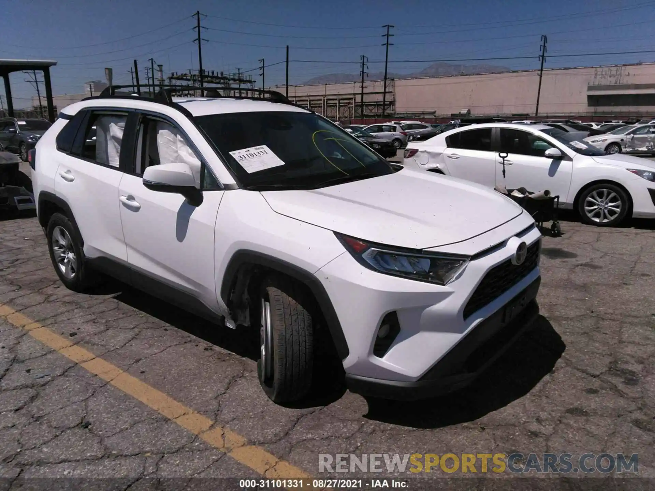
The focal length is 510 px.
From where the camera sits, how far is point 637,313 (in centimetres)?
416

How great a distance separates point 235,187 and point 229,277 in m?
0.53

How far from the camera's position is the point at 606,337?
148 inches

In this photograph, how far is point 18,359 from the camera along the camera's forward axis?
355 cm

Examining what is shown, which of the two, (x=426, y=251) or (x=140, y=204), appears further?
(x=140, y=204)

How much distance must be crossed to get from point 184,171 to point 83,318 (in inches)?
77.1

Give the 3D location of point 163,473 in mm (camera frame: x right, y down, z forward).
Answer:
(-792, 1104, 2445)

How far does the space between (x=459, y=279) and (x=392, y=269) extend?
33 centimetres

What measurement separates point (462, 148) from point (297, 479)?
7.01 meters

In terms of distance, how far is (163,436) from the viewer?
8.89ft

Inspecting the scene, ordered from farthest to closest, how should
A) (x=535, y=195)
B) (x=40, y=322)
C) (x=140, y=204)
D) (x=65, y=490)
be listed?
(x=535, y=195)
(x=40, y=322)
(x=140, y=204)
(x=65, y=490)

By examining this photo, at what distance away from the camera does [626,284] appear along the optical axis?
15.9 ft

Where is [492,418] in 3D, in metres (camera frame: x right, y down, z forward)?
(0.92, 0.97, 2.83)

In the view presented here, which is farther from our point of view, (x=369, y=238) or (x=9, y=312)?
(x=9, y=312)

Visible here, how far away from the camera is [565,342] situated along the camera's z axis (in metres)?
3.68

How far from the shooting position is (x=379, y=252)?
2438mm

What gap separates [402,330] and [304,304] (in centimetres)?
58

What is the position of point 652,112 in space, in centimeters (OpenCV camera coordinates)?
(4252, -1745, 6619)

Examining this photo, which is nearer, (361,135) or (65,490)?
(65,490)

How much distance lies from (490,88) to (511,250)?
8358cm

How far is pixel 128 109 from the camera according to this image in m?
3.90

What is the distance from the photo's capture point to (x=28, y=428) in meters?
2.79

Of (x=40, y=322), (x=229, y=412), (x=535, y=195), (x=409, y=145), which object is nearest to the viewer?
(x=229, y=412)
